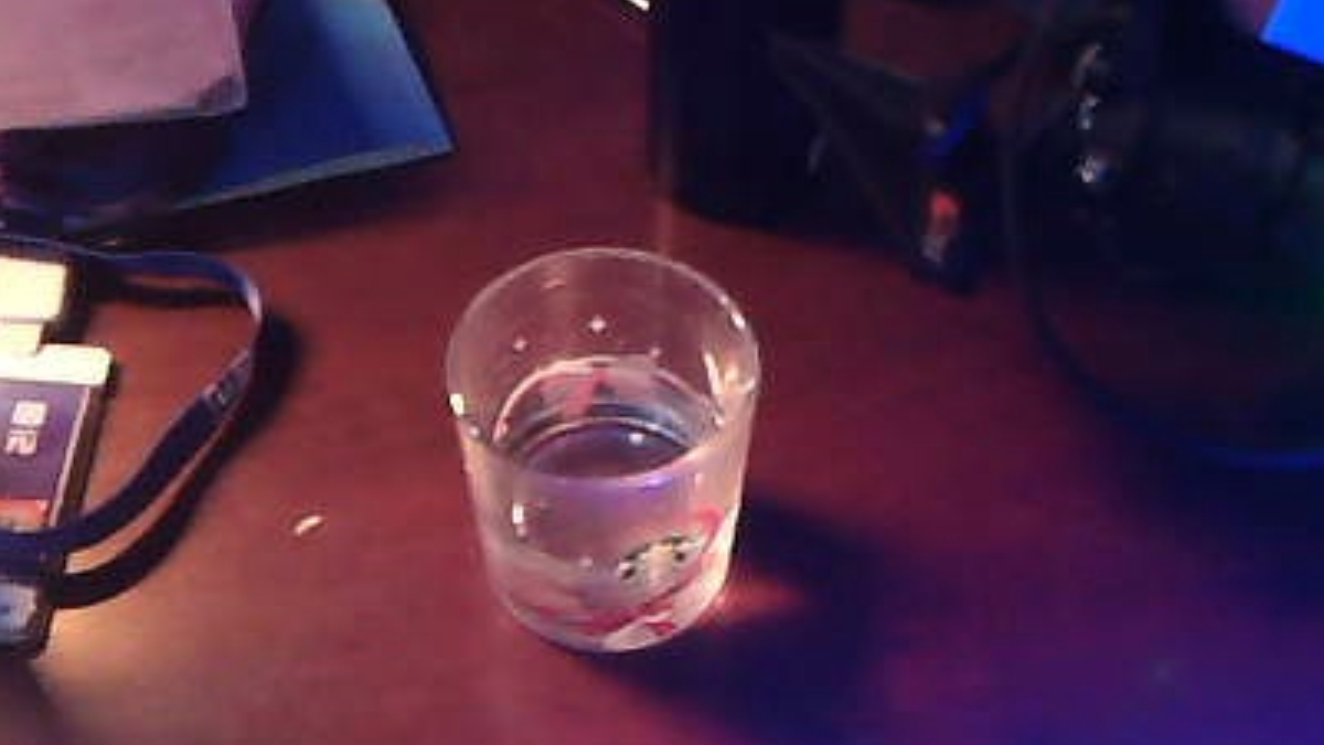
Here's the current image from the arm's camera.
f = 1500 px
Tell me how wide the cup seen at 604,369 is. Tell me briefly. For the cup seen at 604,369, the width is 72 mm.
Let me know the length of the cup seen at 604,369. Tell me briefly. Taking its longest dimension, the cup seen at 604,369 measures about 112 mm.
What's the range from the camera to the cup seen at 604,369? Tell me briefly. The camera sees the cup seen at 604,369 at a depth of 420 mm.
